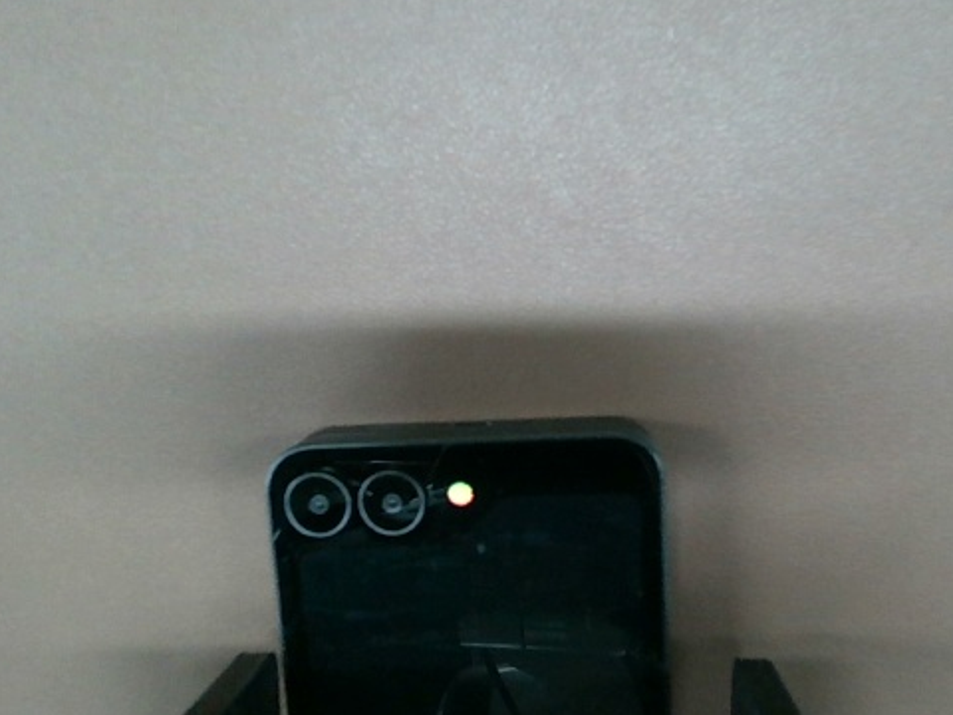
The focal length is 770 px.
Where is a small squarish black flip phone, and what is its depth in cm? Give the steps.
Position in the image: (473, 636)
Endpoints: (282, 645), (667, 632)
Size in pixels = √((667 - 282)² + (645 - 632)²) = 385 px
Real size ≈ 6.9 cm
Distance from the camera = focal length × real size / size in pixels = 770 × 6.9 / 385 = 13.8 cm
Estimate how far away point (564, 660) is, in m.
0.14
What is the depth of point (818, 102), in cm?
13.8
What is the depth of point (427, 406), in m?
0.15
